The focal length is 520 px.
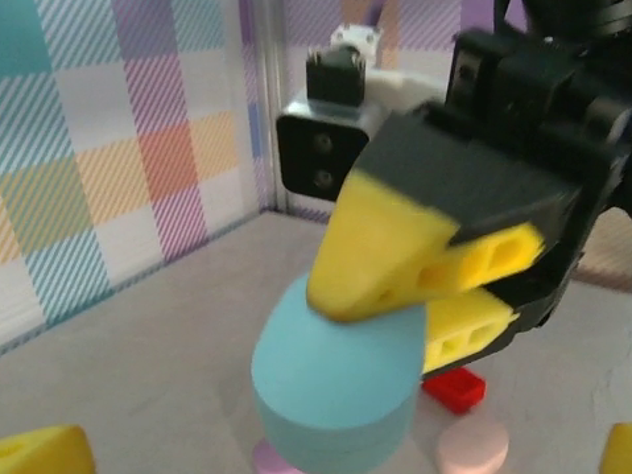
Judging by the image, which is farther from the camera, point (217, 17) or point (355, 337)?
point (217, 17)

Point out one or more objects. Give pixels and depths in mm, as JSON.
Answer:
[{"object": "red brick", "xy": [453, 390], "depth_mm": 422}]

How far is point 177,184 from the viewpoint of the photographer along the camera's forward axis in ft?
2.39

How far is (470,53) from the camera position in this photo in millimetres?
164

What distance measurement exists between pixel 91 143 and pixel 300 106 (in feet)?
1.55

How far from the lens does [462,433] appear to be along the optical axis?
377 mm

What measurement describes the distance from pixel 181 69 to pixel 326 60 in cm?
55.1

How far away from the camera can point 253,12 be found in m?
0.79

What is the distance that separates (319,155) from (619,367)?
412mm

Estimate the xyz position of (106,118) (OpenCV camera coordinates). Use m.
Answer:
(-0.243, -0.137, 0.618)

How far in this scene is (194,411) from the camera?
1.462 ft

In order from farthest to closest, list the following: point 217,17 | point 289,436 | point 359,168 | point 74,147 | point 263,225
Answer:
1. point 263,225
2. point 217,17
3. point 74,147
4. point 359,168
5. point 289,436

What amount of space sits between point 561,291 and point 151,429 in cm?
36.7

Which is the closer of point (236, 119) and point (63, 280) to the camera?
point (63, 280)

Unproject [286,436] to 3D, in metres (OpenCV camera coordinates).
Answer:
(-0.006, 0.044, 0.112)

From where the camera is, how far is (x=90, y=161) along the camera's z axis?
0.61 metres

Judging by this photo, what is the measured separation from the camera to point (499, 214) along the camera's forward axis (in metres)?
0.13

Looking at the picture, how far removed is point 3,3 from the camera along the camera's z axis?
509mm
